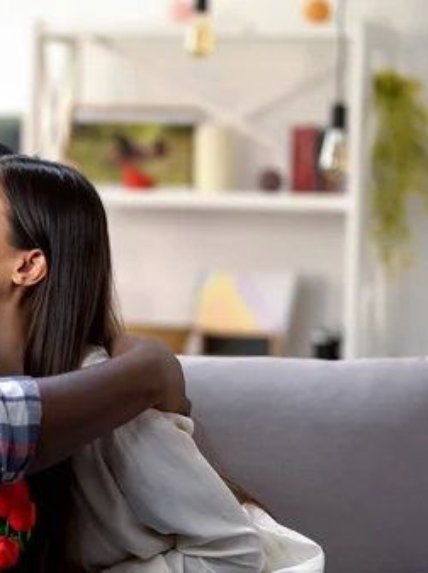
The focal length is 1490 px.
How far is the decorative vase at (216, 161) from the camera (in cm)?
461.3
